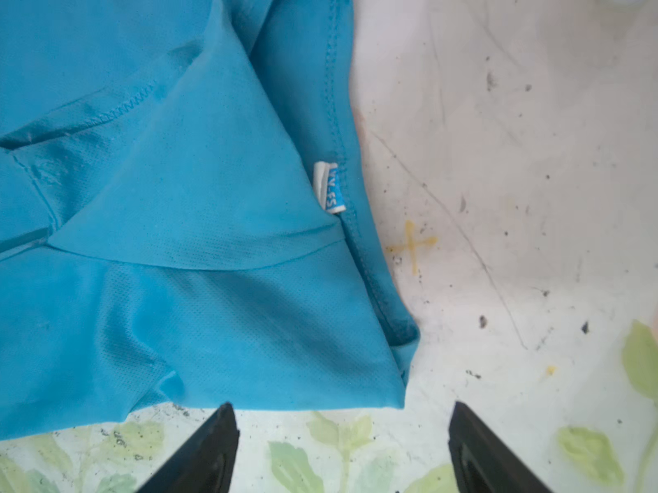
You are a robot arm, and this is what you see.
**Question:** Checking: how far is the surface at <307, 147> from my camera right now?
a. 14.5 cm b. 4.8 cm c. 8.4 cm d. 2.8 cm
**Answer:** a

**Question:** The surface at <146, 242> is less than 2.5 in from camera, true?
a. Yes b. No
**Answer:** b

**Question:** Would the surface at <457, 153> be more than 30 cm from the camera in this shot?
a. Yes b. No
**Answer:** b

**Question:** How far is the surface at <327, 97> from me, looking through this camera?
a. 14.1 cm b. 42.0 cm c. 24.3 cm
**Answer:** a

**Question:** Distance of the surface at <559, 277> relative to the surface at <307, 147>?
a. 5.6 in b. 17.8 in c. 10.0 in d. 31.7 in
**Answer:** a

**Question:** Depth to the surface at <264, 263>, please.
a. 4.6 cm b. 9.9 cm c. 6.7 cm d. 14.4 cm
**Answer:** d

